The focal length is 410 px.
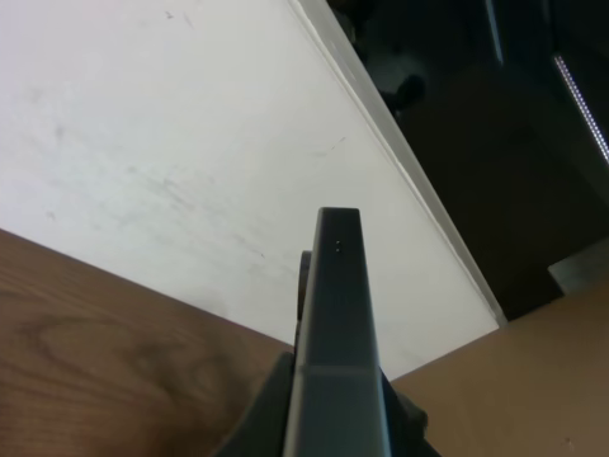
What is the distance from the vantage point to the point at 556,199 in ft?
2.45

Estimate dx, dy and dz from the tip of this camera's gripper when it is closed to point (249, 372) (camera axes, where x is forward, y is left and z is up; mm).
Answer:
(555, 90, -192)

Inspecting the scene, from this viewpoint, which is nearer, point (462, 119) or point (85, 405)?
point (85, 405)

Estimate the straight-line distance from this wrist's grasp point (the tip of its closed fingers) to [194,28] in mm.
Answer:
310

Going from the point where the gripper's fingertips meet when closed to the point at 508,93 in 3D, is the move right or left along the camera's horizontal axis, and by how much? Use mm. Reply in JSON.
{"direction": "right", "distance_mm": 266}

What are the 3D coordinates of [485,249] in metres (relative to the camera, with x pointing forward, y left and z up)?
(0.809, -0.365, -0.042)

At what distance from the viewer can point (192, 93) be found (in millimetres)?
364

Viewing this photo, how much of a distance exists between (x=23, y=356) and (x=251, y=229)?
0.26m

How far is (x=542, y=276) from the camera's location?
978 millimetres

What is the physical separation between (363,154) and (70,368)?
372mm

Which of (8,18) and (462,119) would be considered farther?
(462,119)

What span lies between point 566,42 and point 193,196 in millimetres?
492

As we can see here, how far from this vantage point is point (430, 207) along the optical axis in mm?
609

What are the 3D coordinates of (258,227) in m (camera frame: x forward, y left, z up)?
(0.522, 0.057, 0.001)

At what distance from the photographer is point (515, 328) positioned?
3.475 feet

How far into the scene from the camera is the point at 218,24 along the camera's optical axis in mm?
326

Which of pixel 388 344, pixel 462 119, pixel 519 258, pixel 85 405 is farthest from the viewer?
pixel 388 344

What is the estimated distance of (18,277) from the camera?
1.347 ft

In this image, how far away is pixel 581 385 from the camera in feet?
2.98

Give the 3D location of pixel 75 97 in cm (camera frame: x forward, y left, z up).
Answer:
(34.2, 18.4, 10.6)

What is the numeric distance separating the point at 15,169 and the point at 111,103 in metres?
0.11

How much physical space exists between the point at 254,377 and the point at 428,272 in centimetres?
35.0

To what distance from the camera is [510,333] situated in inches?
41.68

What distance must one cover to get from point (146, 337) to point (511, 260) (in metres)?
0.75

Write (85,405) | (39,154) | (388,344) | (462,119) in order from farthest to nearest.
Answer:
(388,344) → (462,119) → (85,405) → (39,154)

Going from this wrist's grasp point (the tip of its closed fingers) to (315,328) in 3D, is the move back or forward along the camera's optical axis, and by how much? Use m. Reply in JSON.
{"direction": "back", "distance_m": 0.017}

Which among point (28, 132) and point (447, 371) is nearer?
point (28, 132)
